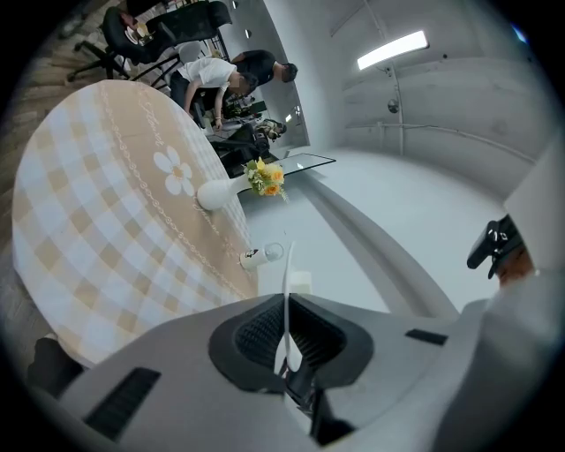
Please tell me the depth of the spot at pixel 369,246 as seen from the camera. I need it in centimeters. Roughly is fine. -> 71 centimeters
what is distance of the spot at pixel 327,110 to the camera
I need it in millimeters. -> 2403 millimeters
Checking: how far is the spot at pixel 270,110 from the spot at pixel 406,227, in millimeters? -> 4636 millimeters
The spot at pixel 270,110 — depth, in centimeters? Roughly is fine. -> 335 centimeters
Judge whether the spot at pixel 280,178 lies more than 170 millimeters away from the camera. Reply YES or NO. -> YES
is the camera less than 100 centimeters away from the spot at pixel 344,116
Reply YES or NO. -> NO
